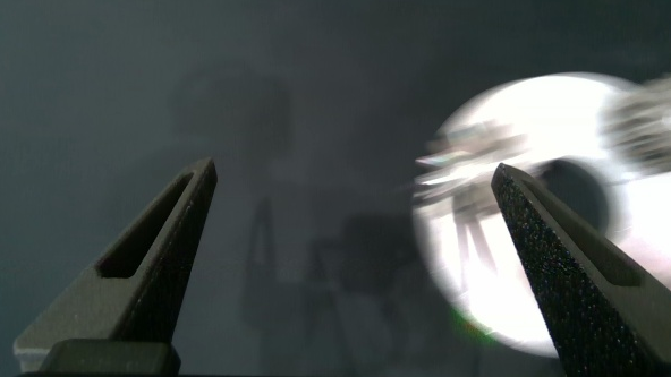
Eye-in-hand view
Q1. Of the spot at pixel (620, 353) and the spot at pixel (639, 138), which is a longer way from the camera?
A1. The spot at pixel (639, 138).

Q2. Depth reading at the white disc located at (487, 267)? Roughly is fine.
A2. 18 centimetres.

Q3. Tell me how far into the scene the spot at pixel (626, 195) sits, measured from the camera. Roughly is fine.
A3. 19 centimetres.

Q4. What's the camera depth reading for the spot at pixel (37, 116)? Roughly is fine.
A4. 20 centimetres.

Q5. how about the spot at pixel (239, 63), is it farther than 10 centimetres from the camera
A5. Yes.

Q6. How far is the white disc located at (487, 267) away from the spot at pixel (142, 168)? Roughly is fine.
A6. 19 centimetres.

